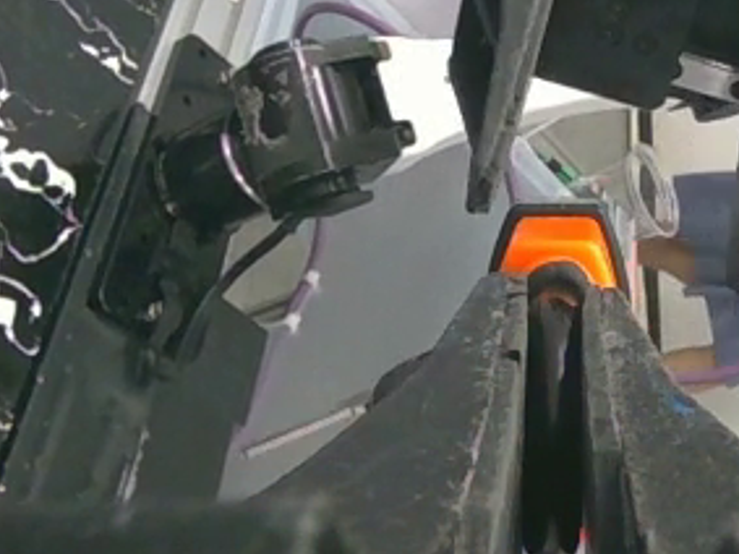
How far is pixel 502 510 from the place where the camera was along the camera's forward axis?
0.08 meters

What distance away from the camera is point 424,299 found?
0.84 meters

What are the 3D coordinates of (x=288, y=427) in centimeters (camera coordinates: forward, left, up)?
(66.1, 4.2, -8.3)

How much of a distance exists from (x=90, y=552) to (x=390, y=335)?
0.76 metres

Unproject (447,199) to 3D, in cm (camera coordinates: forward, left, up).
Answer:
(90.8, -6.5, 6.2)

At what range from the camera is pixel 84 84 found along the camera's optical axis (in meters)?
0.64

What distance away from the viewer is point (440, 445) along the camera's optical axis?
0.09m

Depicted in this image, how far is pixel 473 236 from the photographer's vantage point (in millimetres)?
920

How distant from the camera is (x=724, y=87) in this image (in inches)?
11.35

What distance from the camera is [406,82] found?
0.58 m

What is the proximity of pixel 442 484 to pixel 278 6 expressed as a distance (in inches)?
29.38

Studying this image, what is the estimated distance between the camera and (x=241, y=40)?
2.480ft

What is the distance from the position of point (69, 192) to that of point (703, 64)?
405 mm

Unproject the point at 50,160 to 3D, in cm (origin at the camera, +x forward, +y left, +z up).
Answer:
(60.9, 15.9, 6.1)

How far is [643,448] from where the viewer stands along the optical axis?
8.7cm

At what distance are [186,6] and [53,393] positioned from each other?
0.27 metres
